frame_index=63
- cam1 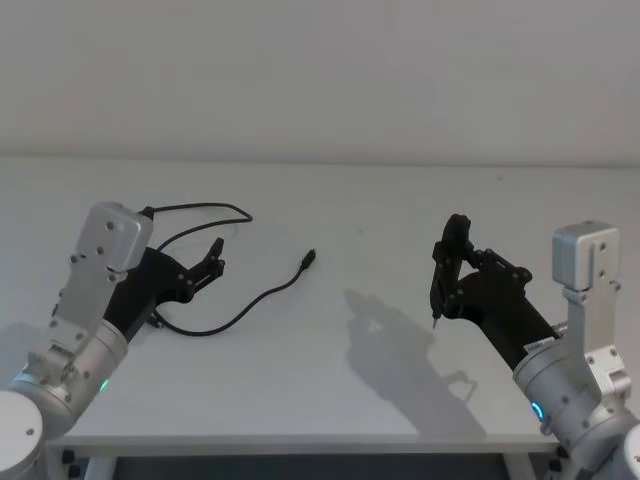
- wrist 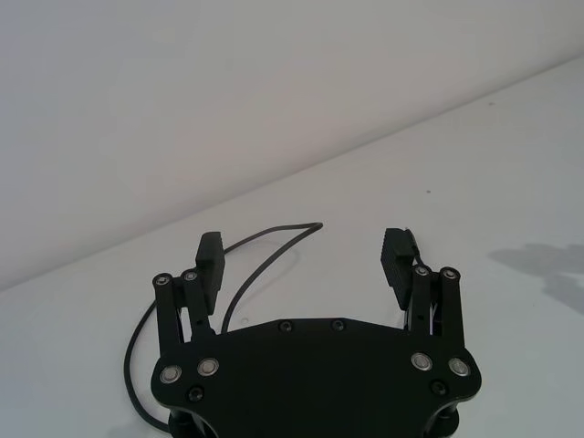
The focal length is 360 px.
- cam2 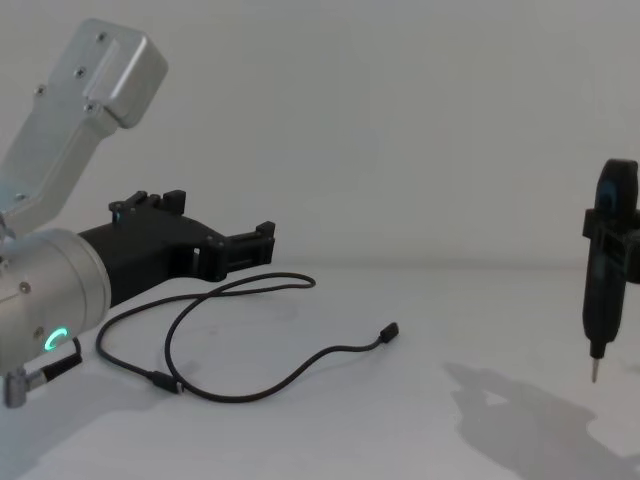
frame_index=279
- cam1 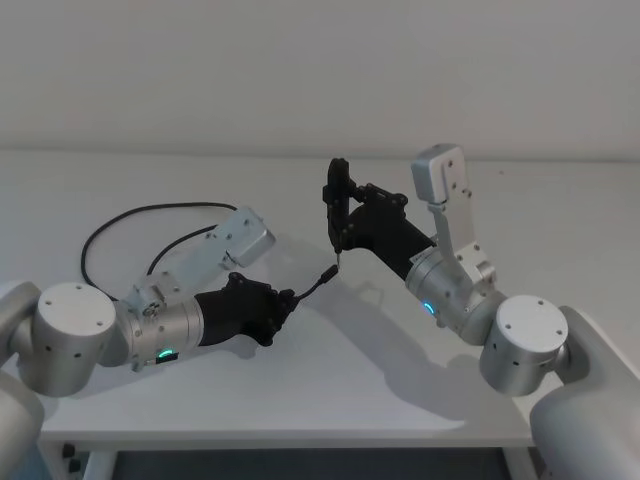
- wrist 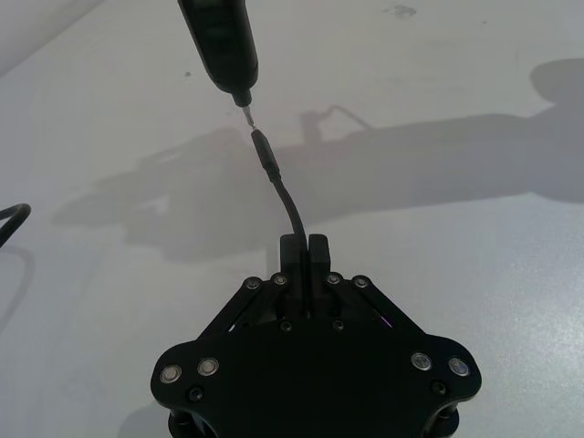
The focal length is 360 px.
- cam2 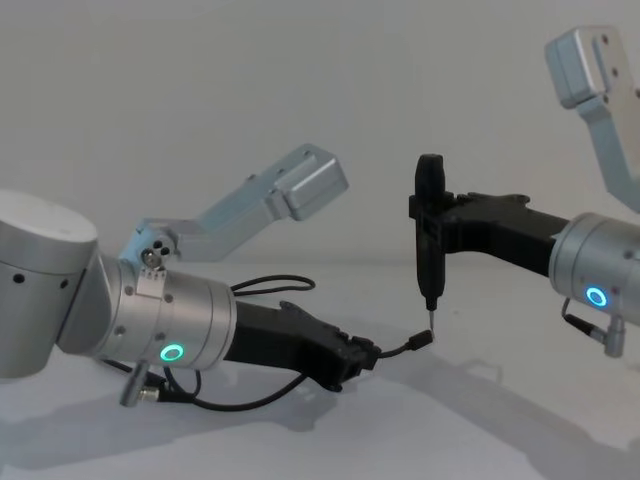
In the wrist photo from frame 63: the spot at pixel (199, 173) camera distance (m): 0.555
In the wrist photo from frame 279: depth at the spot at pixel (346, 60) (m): 0.313
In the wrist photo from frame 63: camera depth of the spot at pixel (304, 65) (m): 0.556
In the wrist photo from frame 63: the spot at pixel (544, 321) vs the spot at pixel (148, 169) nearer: spot at pixel (544, 321)
